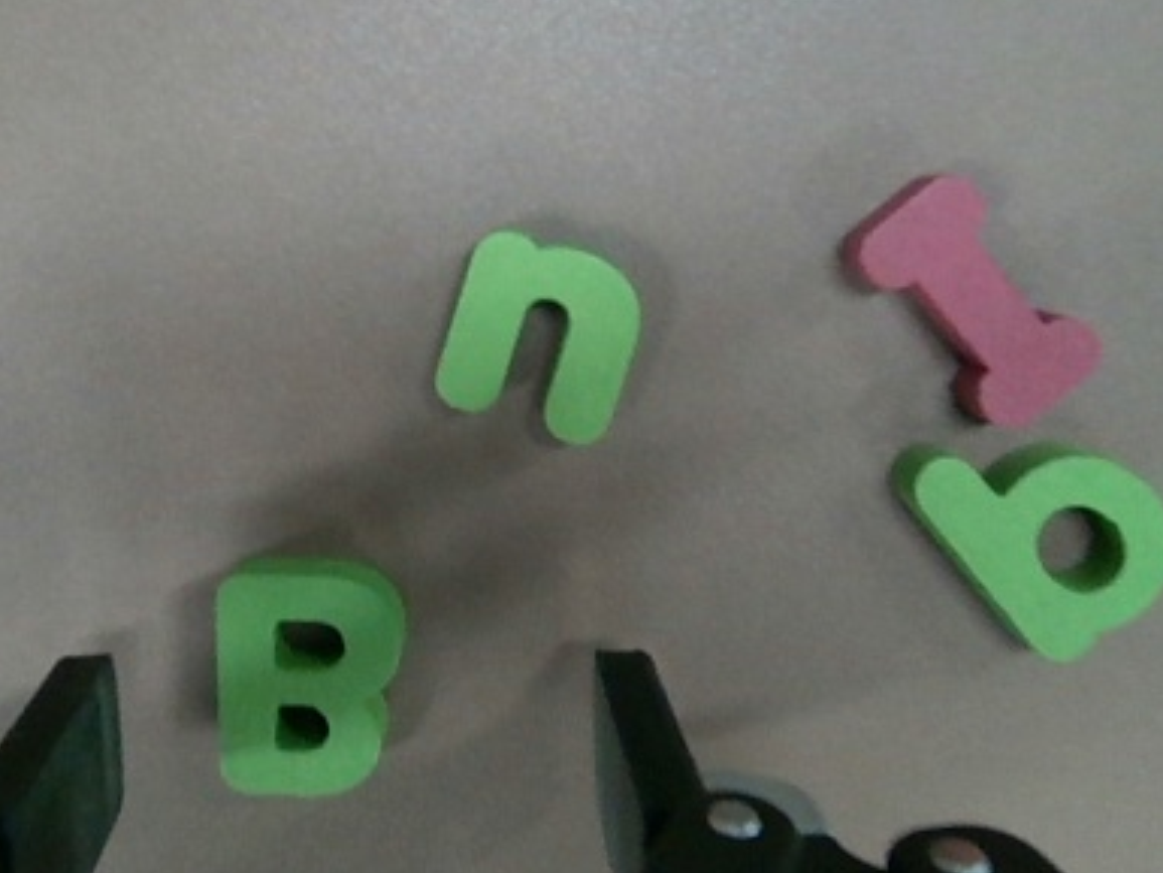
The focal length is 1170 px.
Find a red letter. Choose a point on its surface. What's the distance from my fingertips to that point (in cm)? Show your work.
Where the fingertips would meet: at (355, 699), depth ≈ 16.4 cm
Red letter: at (974, 300), depth ≈ 14.5 cm
Ahead = object depth − fingertip depth = 14.5 − 16.4 = -1.9 cm
Right of the fingertips ≈ 7.8 cm
Down from the fingertips ≈ -5.6 cm
Total distance = √(ahead² + right² + down²) = √((-1.9)² + 7.8² + (-5.6)²) = 9.8 cm
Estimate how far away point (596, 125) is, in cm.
15.2
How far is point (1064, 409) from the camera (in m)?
0.153
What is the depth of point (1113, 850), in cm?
15.9
